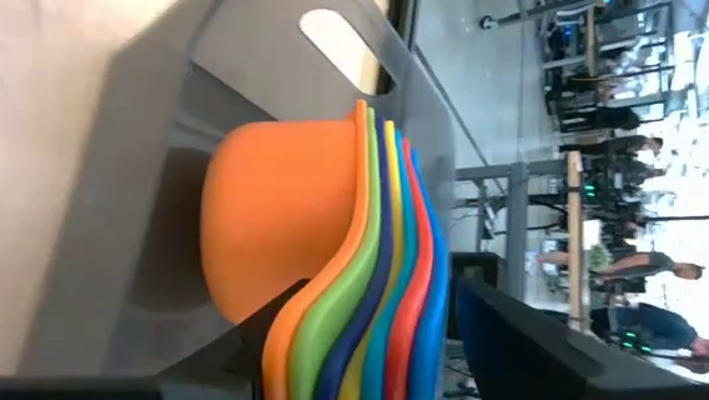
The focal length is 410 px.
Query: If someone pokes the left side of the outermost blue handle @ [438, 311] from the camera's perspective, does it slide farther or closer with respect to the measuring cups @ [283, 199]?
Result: Farther
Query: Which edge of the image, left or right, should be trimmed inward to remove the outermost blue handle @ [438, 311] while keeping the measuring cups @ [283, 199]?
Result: Right
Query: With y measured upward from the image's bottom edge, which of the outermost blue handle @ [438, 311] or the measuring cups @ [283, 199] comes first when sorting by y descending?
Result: The measuring cups
